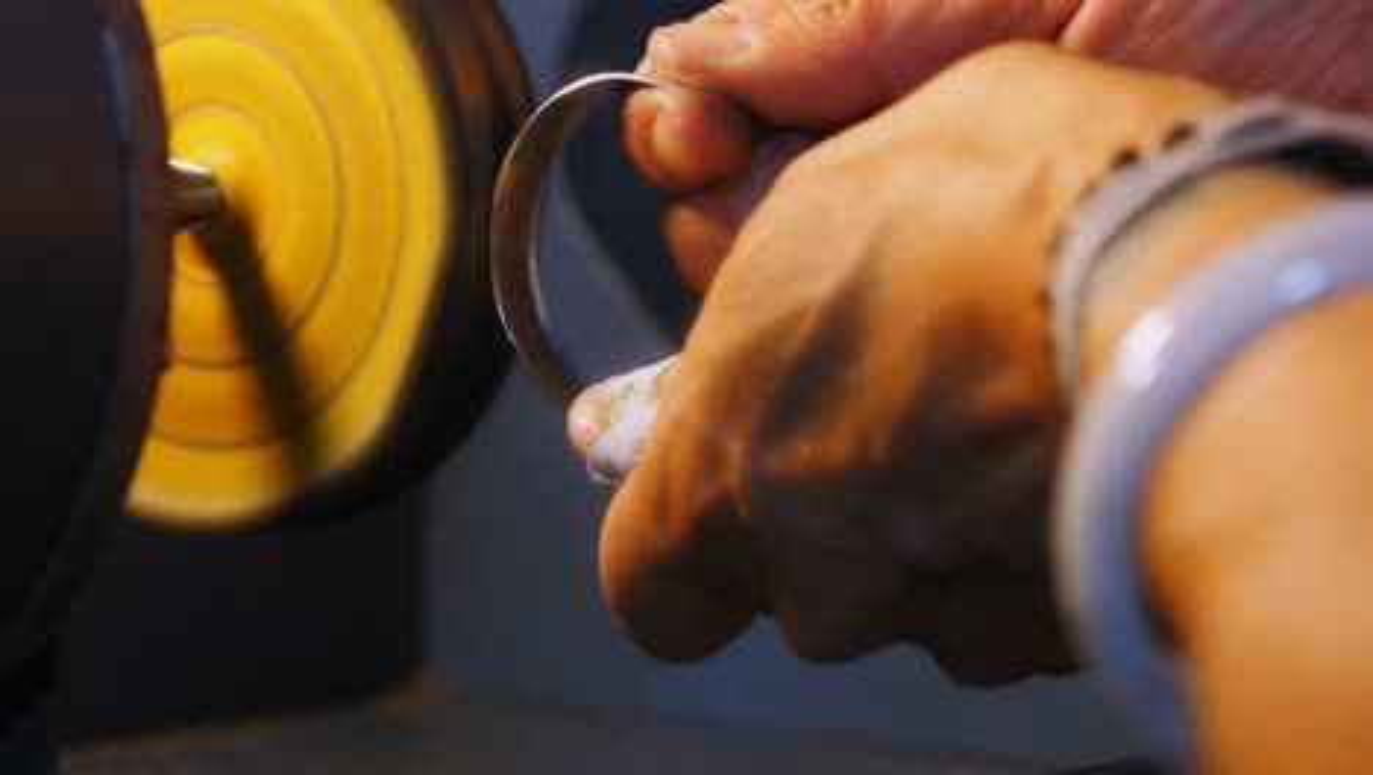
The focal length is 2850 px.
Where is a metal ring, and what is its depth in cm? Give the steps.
Pixel: (526, 224)
Edges: (520, 359), (567, 86)
Size in the image = sqrt((567 - 520)^2 + (359 - 86)^2) = 277 px
Physical size ≈ 4.3 cm
Distance = focal length * physical size / size in the image = 2850 * 4.3 / 277 = 44.2 cm
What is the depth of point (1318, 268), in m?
0.268
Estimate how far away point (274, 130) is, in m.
0.536
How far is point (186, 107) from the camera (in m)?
0.545
